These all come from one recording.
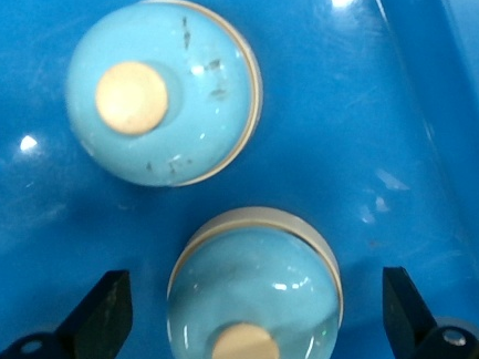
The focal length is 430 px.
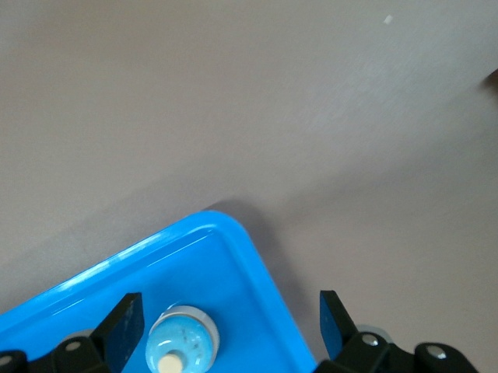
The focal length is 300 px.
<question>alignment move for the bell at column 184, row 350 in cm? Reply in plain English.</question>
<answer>Move 4.5 cm left and 8.8 cm down to align with the bell at column 184, row 350.</answer>
